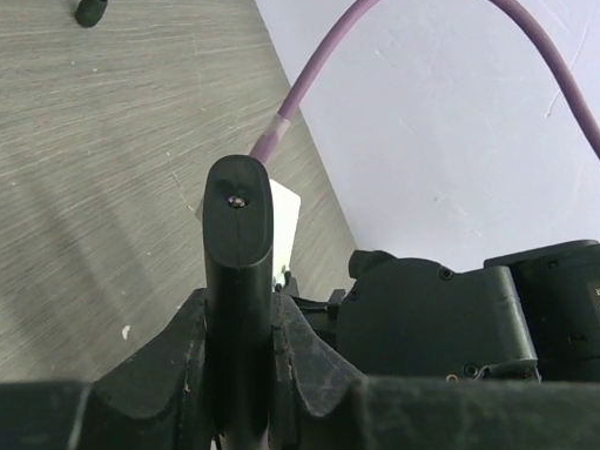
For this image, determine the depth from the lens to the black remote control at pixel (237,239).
3.7 in
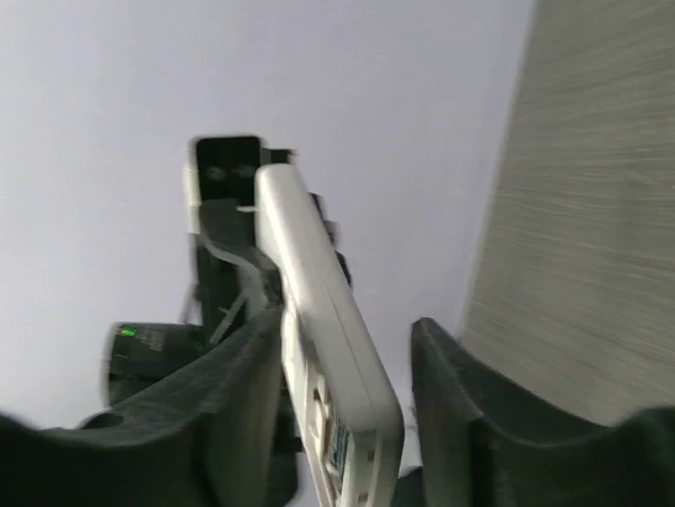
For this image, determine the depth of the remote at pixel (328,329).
5.6 in
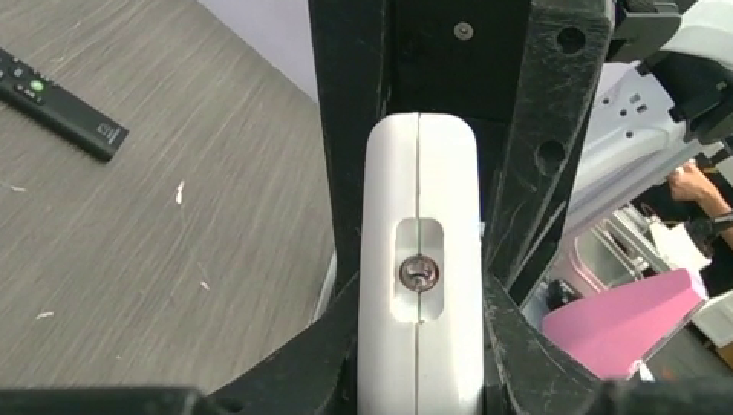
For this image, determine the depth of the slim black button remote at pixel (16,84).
19.8 in
